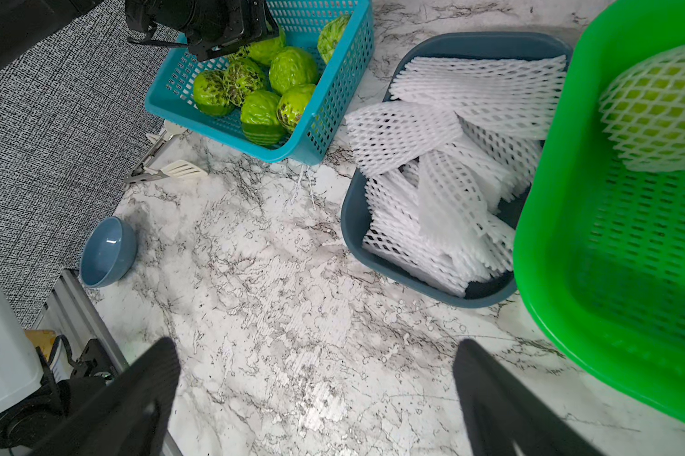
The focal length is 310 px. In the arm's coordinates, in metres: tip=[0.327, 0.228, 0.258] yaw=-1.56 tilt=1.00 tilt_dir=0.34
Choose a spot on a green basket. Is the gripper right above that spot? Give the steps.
Green basket: at (643, 251)
Where the gripper would land: (439, 353)
Gap right in the picture ≈ 0.170 m
Gap up in the picture ≈ 0.071 m
Picture right, in the arm's axes = (cos(yaw), sin(yaw)) = (cos(-1.56), sin(-1.56)) = (0.011, -1.000)
Picture up, in the arm's axes = (-sin(yaw), cos(yaw)) = (1.000, 0.011)
Move = gap right · picture right + gap up · picture up = 0.170 · (0.011, -1.000) + 0.071 · (1.000, 0.011) = (0.073, -0.169) m
New position = tip + move = (0.327, 0.228) + (0.073, -0.169) = (0.400, 0.059) m
Length of the move = √(0.073² + (-0.169)²) = 0.184 m
Lined up (within 0.02 m)? 0.184 ≥ 0.02, so no
